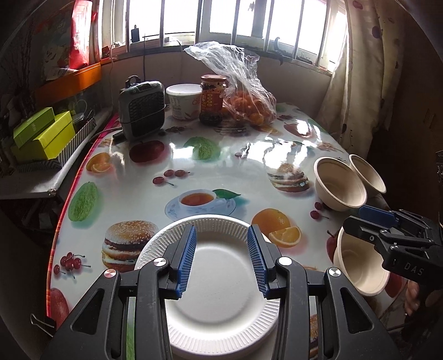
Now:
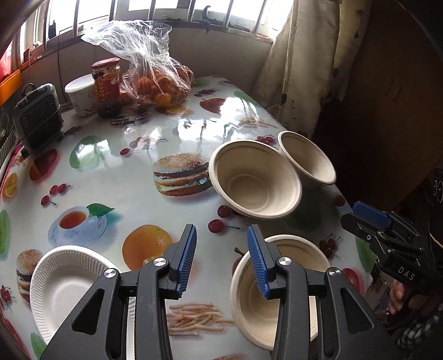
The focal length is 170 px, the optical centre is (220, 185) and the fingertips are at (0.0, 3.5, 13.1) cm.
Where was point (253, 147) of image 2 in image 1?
[335, 163]
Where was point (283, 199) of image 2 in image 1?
[354, 202]
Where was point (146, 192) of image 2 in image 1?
[263, 186]
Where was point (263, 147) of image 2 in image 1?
[342, 164]
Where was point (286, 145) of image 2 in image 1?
[355, 164]
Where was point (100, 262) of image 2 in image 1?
[245, 228]
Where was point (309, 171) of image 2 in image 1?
[371, 184]
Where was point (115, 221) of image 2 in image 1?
[243, 203]
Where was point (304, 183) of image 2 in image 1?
[368, 192]
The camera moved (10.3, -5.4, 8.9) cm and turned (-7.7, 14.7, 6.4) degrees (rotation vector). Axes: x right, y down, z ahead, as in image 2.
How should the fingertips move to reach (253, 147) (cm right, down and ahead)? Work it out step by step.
In image 1: (335, 163)
Lens distortion: too large to triangulate
Depth: about 25.8 cm
Right of the camera: about 5.2 cm
Down from the camera: about -6.0 cm
Offset = (right, down, depth) - fingertips = (5.2, -6.0, 25.8) - (0.0, 3.5, 13.1) = (5.2, -9.5, 12.7) cm
Between the fingers? no
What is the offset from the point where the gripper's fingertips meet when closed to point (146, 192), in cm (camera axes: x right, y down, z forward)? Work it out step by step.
In image 1: (263, 186)
Lens distortion: too large to triangulate
Depth: about 22.4 cm
Right of the camera: about -10.5 cm
Down from the camera: about 0.9 cm
Offset = (right, down, depth) - fingertips = (-10.5, 0.9, 22.4) - (0.0, 3.5, 13.1) = (-10.5, -2.6, 9.3) cm
Between the fingers? no
